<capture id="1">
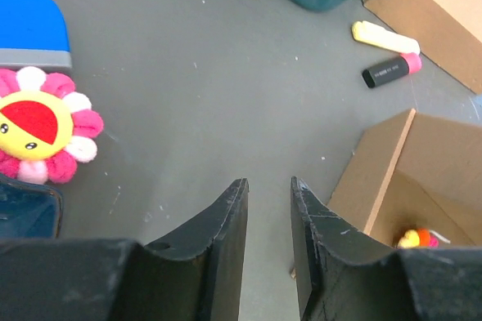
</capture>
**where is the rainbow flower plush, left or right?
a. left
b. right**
a

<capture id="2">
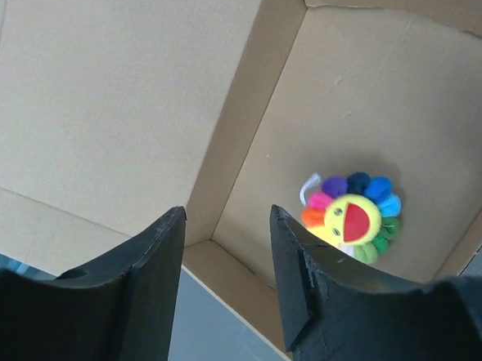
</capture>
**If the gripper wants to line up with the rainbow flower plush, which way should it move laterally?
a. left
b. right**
b

